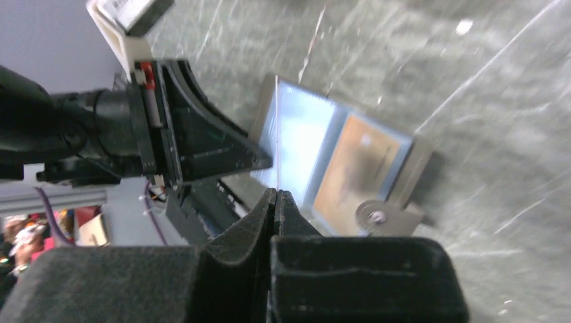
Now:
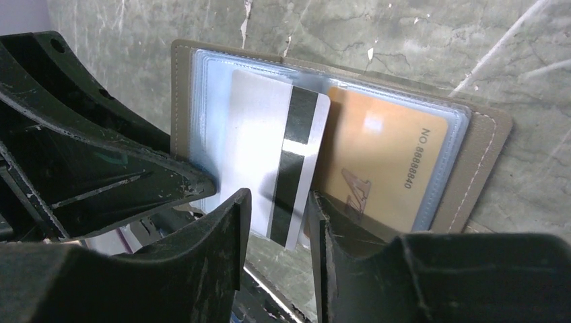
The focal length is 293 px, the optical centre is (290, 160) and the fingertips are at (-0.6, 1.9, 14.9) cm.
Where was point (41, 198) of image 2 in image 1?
[177, 152]
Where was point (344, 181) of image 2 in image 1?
[343, 172]
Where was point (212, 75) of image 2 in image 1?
[284, 98]
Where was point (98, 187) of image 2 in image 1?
[206, 151]
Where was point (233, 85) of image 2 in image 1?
[296, 106]
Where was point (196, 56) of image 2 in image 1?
[274, 87]
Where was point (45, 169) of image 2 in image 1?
[180, 135]
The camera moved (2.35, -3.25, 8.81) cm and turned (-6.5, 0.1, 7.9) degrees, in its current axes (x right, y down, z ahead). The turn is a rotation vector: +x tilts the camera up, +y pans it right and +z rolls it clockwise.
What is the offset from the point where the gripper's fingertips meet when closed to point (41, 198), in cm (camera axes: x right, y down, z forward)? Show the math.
Same point in image 1: (177, 152)
Lens distortion: small
Corrected for the turn = (177, 152) rotated by (6.5, -0.1, -7.9) degrees = (173, 134)
Disparity in x = 173 − 41 = 132 px
Pixels from centre = 173 − 290 = -117 px
Depth = (focal length × move right − pixels from centre × move ahead) ÷ disparity = (293 × 2.35 − (-117) × 8.81) ÷ 132 = (688.55 − (-1030.77)) ÷ 132 = 1719.32 ÷ 132 = 13.0 cm
Right of the camera ≈ -11.2 cm
Down from the camera ≈ 1.7 cm
Offset = (right, down, depth) − fingertips = (-11.2, 1.7, 13.0) − (-0.6, 1.9, 14.9) = (-10.6, -0.2, -1.9) cm
Would closing now pinch that exact spot? no
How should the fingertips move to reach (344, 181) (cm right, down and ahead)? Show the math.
Same point in image 1: (343, 172)
Lens distortion: small
Corrected for the turn = (343, 172) rotated by (6.5, -0.1, -7.9) degrees = (341, 131)
Disparity in y = 131 − 181 = -50 px
Pixels from centre = 131 − 160 = -29 px
Depth = (focal length × move down − pixels from centre × move ahead) ÷ disparity = (293 × (-3.25) − (-29) × 8.81) ÷ (-50) = (-952.25 − (-255.49)) ÷ (-50) = -696.76 ÷ (-50) = 13.9 cm
Right of the camera = (x − centre x) × depth ÷ focal length = (344 − 290) × 13.9 ÷ 293 = 2.6 cm
Down from the camera = (y − centre y) × depth ÷ focal length = (181 − 160) × 13.9 ÷ 293 = 1.0 cm
Offset = (right, down, depth) − fingertips = (2.6, 1.0, 13.9) − (-0.6, 1.9, 14.9) = (3.2, -0.9, -1.0) cm
Would closing now pinch that exact spot? maybe
